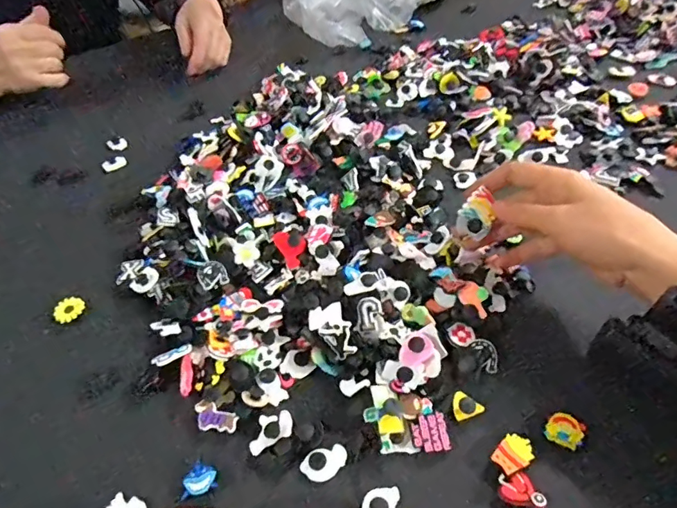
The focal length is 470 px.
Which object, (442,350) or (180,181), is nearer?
(442,350)

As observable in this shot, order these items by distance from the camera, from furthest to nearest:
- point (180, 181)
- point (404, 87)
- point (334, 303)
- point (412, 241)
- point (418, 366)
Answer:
1. point (404, 87)
2. point (180, 181)
3. point (412, 241)
4. point (334, 303)
5. point (418, 366)

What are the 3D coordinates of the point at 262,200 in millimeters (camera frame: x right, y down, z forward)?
(-76, -53, 473)

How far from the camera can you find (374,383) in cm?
33.8

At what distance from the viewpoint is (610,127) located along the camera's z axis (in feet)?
1.710

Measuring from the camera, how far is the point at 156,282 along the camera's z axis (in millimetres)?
411

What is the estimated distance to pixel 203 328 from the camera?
1.266 feet

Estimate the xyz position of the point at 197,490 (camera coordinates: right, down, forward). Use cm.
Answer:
(-9.0, 15.0, 30.0)

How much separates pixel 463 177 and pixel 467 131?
0.255 ft

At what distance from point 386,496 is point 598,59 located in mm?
613

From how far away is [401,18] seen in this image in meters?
0.706

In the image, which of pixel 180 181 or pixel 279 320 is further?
pixel 180 181

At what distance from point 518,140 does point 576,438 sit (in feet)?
1.070

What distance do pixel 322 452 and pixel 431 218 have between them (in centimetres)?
23.4

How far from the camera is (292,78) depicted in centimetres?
59.9

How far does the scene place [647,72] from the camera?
0.602 metres

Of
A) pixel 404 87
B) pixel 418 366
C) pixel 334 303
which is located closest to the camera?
pixel 418 366

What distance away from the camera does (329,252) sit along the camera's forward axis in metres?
0.407

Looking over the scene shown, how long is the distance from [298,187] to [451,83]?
0.821 ft

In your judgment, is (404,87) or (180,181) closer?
(180,181)

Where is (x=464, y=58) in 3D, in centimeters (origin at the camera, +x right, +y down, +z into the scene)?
(16.7, -26.1, 63.0)

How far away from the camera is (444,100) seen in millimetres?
578

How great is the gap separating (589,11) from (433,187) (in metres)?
0.464
